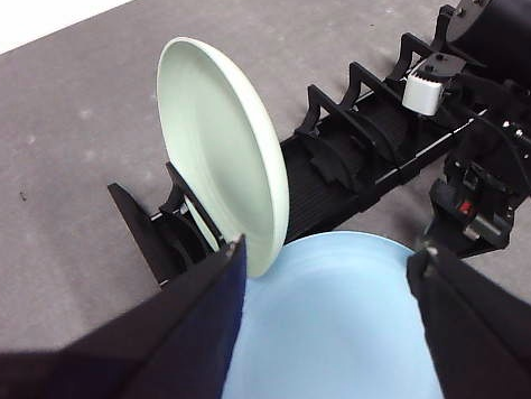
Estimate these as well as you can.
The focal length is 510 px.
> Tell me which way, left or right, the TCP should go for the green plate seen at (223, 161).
Left.
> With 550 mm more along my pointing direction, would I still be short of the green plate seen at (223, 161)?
No.
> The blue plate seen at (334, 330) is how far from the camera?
423 mm.
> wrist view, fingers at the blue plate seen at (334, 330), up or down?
Down.
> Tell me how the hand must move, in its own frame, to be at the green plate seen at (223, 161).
Left by 97 mm; down by 98 mm; forward by 317 mm.
